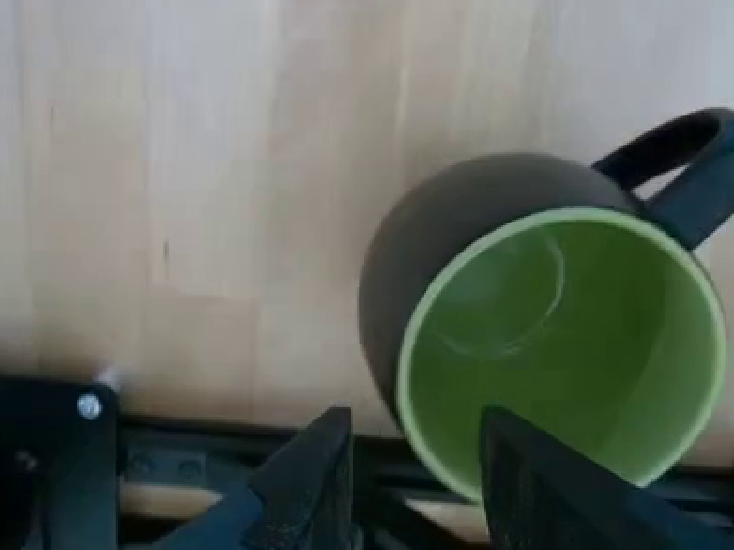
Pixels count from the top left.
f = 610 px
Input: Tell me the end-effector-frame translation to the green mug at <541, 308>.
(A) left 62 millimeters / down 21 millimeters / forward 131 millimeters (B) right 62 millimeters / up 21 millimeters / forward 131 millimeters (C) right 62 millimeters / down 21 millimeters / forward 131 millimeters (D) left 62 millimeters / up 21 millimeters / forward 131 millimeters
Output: C
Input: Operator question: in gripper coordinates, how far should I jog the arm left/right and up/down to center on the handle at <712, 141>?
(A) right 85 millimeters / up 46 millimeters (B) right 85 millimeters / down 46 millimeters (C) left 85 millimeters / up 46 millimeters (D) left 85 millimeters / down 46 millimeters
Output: A
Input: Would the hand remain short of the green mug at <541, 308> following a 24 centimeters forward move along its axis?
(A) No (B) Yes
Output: A
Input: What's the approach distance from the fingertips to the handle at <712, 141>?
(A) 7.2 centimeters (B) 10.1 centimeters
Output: A
